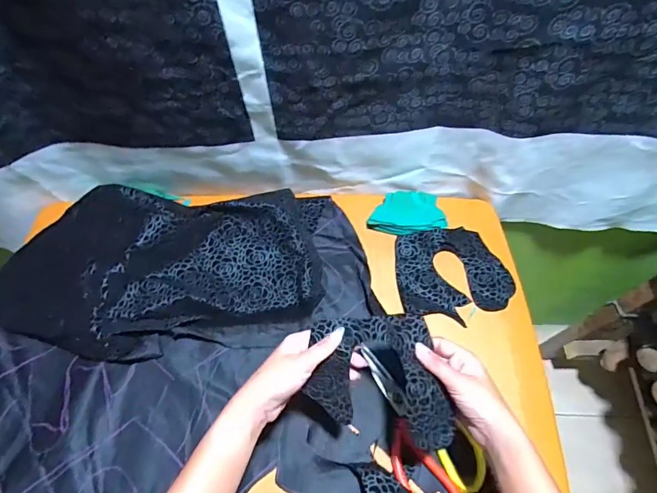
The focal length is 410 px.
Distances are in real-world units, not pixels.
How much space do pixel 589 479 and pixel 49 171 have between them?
1.486 metres

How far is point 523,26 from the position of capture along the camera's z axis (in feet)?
1.360

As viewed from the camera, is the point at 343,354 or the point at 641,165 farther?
the point at 641,165

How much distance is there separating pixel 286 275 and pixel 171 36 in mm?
327

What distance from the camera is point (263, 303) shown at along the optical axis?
0.578 m

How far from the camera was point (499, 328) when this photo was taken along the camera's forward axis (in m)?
0.578

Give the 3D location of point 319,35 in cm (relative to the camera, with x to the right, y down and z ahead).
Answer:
(-0.9, -21.2, 40.9)

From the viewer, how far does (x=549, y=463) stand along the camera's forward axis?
0.500m

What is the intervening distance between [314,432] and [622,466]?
1.059 m

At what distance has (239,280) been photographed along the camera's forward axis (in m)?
0.586

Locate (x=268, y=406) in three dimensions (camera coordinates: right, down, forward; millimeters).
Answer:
(-55, 147, 374)

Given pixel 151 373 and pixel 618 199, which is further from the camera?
pixel 618 199

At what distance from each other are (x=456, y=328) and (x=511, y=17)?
0.383 m

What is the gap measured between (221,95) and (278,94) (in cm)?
6.6

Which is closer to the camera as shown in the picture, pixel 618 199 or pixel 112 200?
pixel 112 200

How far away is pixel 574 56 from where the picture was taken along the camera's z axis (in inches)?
16.95

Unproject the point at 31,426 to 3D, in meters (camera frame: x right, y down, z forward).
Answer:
(-0.354, 0.214, 0.487)

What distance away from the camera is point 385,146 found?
1.940 feet

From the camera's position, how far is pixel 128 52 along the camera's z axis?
16.54 inches

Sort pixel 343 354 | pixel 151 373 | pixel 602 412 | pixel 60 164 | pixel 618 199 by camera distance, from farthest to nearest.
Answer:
pixel 602 412
pixel 618 199
pixel 60 164
pixel 151 373
pixel 343 354

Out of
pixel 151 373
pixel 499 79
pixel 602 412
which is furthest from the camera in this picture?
pixel 602 412

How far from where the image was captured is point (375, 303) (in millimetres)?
576

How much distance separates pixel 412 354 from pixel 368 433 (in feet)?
0.472
